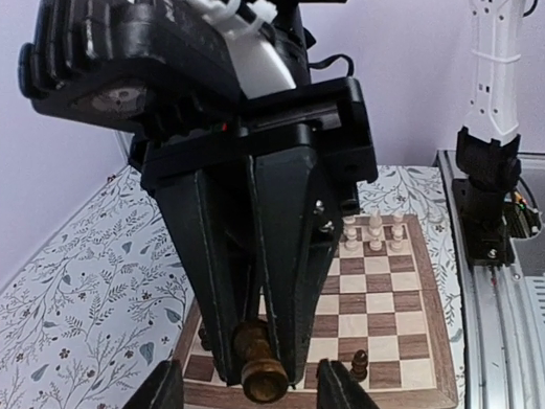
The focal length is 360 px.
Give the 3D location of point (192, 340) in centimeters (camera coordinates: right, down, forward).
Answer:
(-8.6, 15.0, 36.6)

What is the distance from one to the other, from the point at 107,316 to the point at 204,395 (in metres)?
0.21

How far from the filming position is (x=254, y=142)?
12.2 cm

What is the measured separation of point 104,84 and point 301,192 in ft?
0.23

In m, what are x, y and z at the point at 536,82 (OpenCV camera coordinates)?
(0.501, -0.224, 0.522)

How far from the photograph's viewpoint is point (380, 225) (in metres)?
0.46

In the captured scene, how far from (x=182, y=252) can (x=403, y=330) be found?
0.29 m

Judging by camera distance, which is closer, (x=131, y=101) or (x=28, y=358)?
(x=131, y=101)

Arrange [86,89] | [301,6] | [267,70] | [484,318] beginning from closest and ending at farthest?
[86,89], [267,70], [484,318], [301,6]

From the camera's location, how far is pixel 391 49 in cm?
58.0

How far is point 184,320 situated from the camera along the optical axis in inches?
16.61

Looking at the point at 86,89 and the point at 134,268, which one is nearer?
the point at 86,89

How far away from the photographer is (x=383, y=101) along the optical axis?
0.64 meters

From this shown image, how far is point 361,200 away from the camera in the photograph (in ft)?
1.88

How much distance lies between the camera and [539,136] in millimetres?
575

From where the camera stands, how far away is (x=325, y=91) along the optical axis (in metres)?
0.12

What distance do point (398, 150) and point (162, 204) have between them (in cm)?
64.3

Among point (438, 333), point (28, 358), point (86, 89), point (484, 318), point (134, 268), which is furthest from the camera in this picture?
point (134, 268)

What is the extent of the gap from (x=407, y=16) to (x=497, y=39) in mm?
280

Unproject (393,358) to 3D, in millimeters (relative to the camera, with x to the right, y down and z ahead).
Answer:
(119, 149, 313)

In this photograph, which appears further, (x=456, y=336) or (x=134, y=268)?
(x=134, y=268)

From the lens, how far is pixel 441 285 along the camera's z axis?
0.40m

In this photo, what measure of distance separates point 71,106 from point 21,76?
0.52 inches
